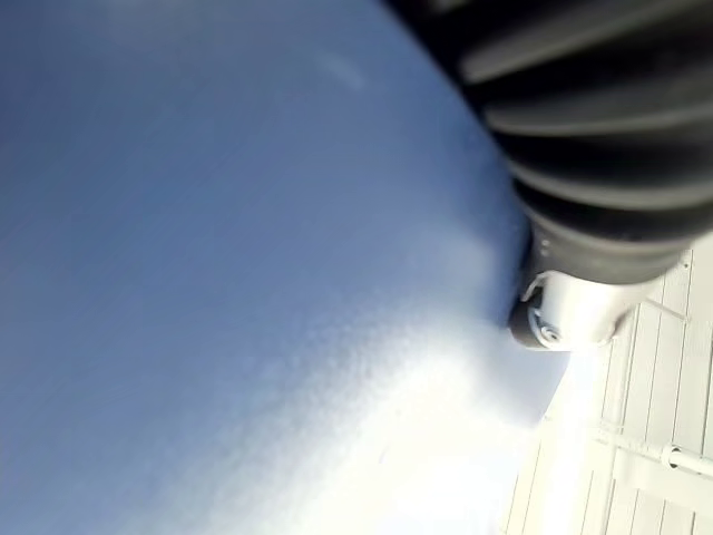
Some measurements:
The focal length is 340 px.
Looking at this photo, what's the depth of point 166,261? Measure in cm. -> ~6.0 cm
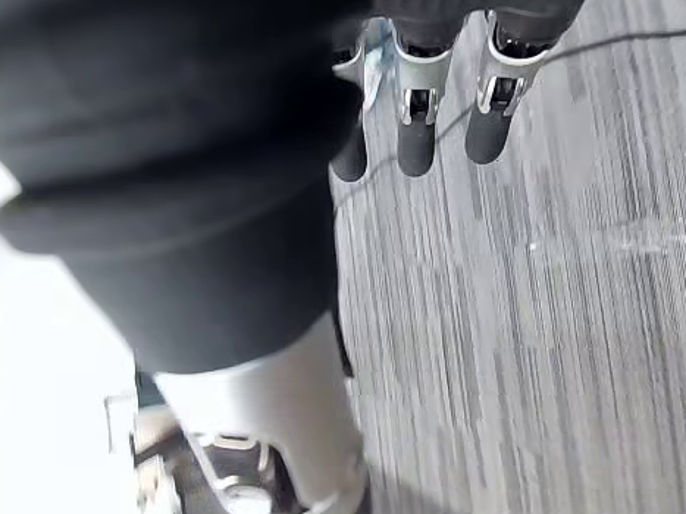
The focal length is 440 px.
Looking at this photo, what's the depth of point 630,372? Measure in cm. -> ~73.6 cm
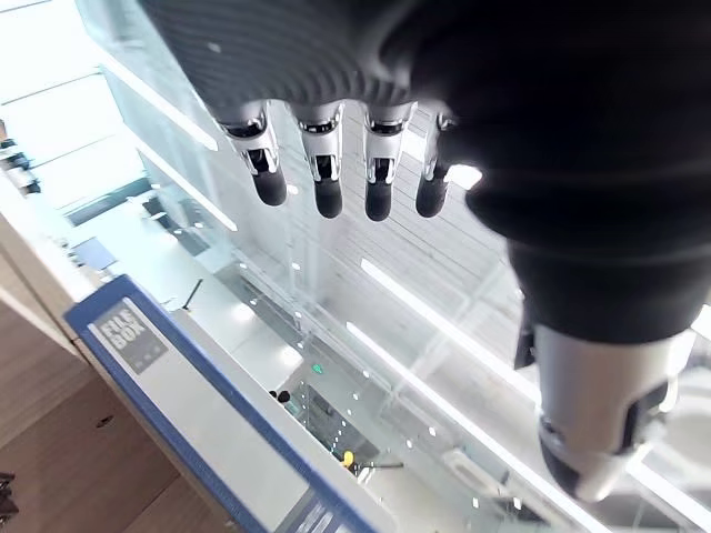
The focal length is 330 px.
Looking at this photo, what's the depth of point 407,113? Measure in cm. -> ~10.5 cm
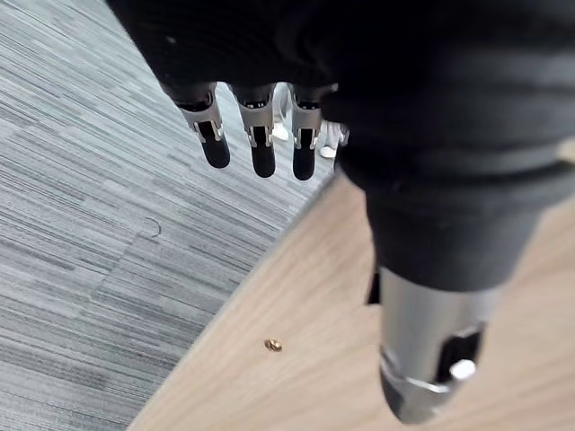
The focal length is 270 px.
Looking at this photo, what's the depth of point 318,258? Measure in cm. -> ~9.1 cm
